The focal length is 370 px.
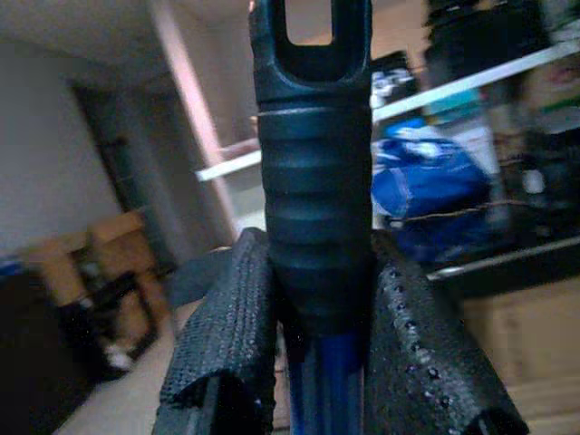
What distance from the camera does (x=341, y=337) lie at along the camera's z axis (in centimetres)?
8.0

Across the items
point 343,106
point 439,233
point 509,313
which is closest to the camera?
point 343,106

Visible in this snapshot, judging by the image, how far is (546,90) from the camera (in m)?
0.958

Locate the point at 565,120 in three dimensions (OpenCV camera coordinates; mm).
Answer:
(613, -204, 798)

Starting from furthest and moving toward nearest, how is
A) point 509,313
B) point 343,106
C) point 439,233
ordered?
point 439,233 > point 509,313 > point 343,106

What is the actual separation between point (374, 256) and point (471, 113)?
3.806 feet

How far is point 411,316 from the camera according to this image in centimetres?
6.3

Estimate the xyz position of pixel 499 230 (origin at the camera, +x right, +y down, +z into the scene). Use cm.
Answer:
(54.4, 4.5, 92.7)

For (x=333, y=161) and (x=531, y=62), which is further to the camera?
(x=531, y=62)

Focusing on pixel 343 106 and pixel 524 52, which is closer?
pixel 343 106

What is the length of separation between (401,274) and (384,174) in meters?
1.013

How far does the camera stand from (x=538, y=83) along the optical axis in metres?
0.963

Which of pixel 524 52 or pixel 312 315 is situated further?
pixel 524 52

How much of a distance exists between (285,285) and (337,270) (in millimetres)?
12

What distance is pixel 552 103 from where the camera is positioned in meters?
0.961

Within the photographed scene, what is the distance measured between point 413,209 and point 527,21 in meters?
0.606

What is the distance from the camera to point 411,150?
1049mm

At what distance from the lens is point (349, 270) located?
0.244ft

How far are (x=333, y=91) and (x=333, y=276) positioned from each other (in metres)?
0.036

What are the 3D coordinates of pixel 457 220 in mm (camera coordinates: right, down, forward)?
(435, 19, 931)

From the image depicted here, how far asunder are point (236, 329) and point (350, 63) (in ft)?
0.180

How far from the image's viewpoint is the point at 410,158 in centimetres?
104.6

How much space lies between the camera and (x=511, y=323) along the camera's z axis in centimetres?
64.7
